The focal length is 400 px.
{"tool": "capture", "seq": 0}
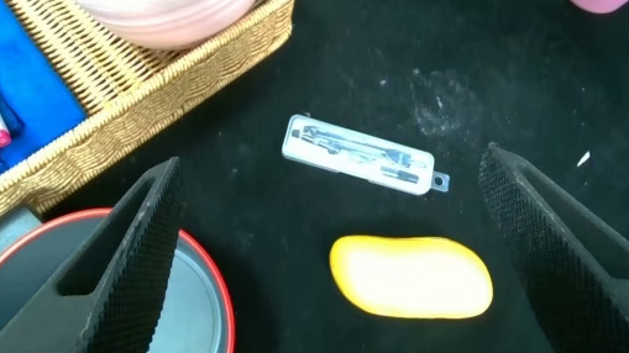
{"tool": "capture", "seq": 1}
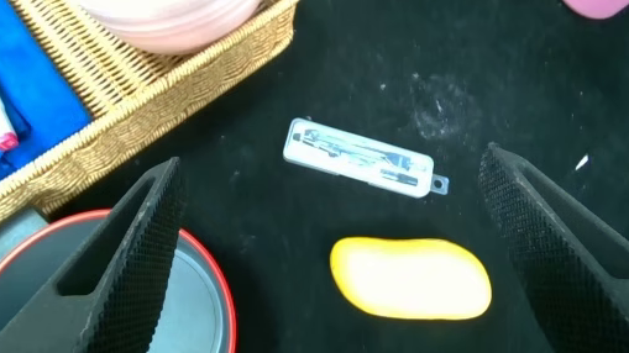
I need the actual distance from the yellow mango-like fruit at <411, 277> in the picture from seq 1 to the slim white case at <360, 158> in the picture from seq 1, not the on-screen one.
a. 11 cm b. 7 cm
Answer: a
